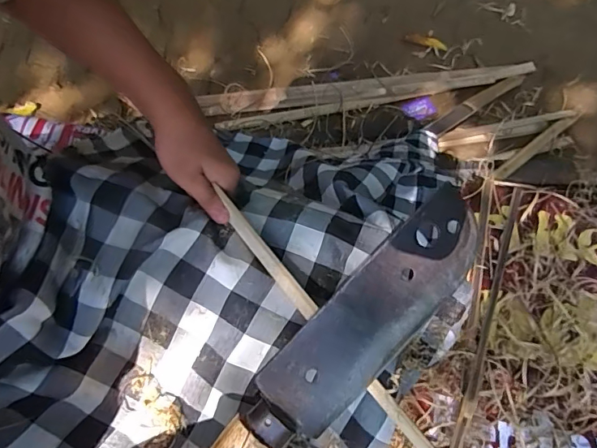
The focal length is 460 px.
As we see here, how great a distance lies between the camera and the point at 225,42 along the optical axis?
135.1 cm

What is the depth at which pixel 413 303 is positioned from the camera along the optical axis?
355 mm

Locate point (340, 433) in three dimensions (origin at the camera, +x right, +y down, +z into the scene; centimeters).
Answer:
(4.2, 20.9, 45.6)

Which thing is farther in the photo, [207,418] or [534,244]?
[534,244]

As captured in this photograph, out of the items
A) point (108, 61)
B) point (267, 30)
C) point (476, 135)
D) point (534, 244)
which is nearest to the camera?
point (108, 61)

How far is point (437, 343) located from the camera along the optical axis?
1.568ft

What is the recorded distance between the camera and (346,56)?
4.283 ft

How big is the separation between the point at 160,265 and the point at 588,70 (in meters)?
1.328

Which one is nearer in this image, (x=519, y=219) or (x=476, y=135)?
(x=519, y=219)

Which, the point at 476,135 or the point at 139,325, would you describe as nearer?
the point at 139,325

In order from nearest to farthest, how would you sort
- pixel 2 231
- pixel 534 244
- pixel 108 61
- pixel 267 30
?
1. pixel 2 231
2. pixel 108 61
3. pixel 534 244
4. pixel 267 30

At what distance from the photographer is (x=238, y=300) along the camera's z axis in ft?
1.344

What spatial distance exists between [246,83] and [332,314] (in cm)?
107.6

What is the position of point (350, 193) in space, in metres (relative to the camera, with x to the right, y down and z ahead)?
(0.055, -0.032, 0.483)

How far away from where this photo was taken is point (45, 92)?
1.255 meters

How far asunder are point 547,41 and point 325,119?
69.0 centimetres

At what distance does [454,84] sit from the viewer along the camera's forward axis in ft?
4.085

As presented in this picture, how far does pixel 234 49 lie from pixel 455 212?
1.136m

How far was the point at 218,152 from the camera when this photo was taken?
0.436 metres

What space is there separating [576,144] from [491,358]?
866 mm

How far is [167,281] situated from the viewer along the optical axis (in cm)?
42.5

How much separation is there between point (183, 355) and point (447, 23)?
1295 mm

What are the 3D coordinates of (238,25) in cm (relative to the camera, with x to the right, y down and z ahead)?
(-18.0, -59.1, 136.5)
